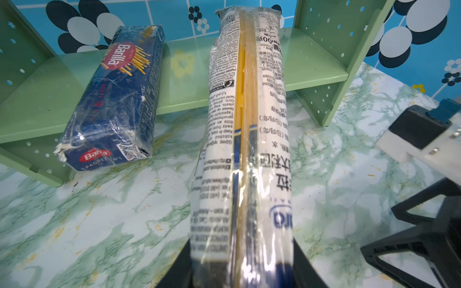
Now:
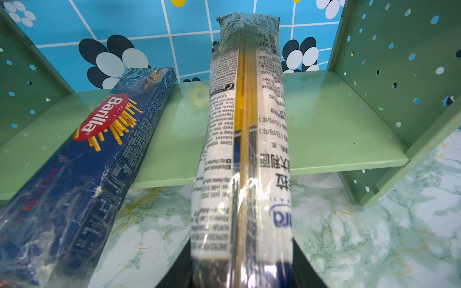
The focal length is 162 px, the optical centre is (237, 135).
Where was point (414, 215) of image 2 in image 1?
[356, 127]
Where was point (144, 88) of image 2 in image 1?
[143, 39]
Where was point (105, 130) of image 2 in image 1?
[128, 64]
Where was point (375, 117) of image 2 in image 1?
[328, 54]
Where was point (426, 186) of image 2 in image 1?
[364, 110]
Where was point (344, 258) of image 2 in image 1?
[314, 158]
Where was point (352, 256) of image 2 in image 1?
[318, 156]
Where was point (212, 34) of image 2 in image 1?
[188, 0]
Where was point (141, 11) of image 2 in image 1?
out of view
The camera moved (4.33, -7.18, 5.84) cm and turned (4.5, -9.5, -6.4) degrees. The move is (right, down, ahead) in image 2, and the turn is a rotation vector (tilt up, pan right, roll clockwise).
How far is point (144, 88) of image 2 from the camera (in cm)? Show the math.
Match in image 1: (143, 39)
Lens distortion: small, but non-square pixels can throw off triangulation
Estimated depth: about 22.9 cm
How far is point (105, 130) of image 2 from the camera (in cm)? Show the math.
Match in image 1: (128, 64)
Lens distortion: small
Corrected for the turn = (128, 64) rotated by (-4.5, 9.5, 6.4) degrees = (173, 75)
Parallax in x = 173 - 105 = 68 px
Pixels from centre = 173 - 237 = -64 px
Depth = (focal length * move right - pixels from centre * move ahead) / parallax = (162 * 4.33 - (-64) * 5.84) / 68 = (701.46 - (-373.76)) / 68 = 1075.22 / 68 = 15.8 cm
